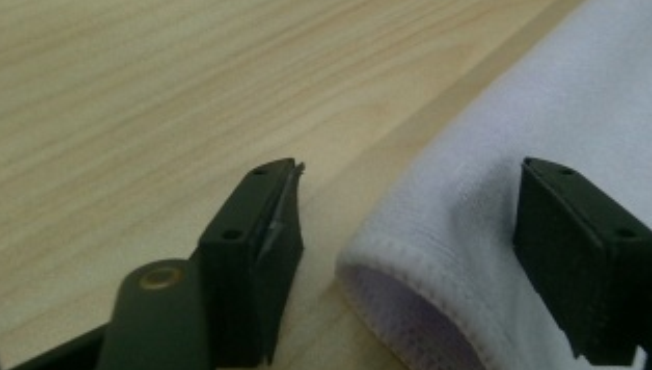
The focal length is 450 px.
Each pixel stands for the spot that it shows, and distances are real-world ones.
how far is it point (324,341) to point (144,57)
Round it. 9 centimeters
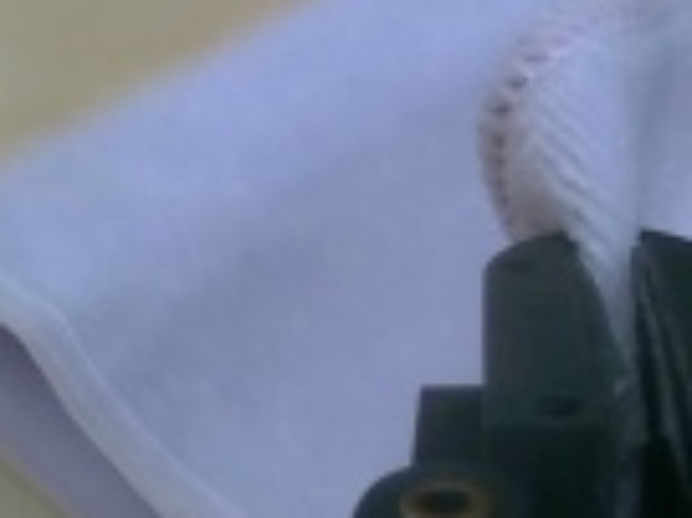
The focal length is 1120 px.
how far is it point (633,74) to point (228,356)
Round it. 11 centimeters
